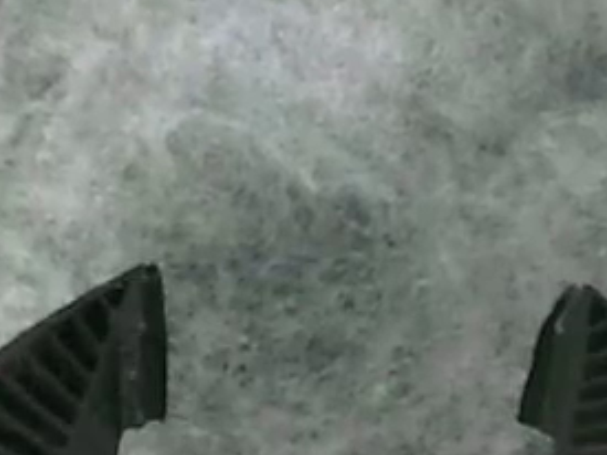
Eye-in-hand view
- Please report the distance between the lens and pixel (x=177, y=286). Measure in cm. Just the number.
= 13.0
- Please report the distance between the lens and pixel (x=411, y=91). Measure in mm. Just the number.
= 130
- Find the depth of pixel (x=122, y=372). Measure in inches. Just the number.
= 4.5
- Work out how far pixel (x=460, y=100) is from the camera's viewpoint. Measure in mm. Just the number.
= 131
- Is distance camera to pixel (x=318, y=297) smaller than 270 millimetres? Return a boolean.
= True
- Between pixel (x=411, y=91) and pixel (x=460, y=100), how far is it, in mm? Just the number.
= 7
